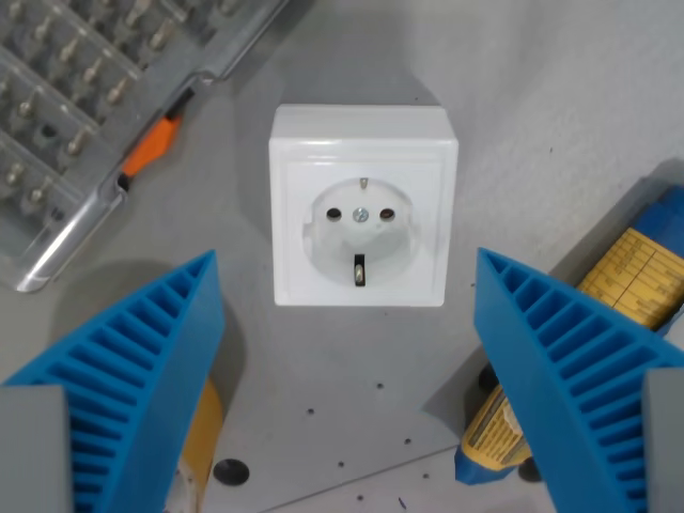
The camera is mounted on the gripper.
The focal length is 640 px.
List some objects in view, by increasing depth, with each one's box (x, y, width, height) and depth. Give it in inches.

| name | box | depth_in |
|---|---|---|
| clear plastic organizer box | [0, 0, 286, 292] | 8.8 |
| white power socket | [269, 105, 189, 202] | 9.0 |

